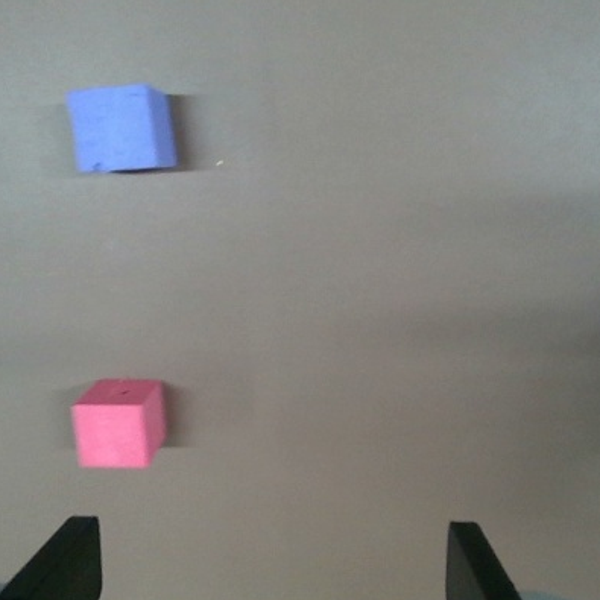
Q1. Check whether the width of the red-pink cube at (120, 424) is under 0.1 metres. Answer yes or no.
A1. yes

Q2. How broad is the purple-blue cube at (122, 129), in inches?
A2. approximately 3 inches

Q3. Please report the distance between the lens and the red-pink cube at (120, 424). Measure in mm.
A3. approximately 501 millimetres

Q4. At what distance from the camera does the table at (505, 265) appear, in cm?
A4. approximately 51 centimetres

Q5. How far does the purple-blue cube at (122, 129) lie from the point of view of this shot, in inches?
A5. approximately 17 inches

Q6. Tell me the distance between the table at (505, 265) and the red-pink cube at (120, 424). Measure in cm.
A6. approximately 36 centimetres

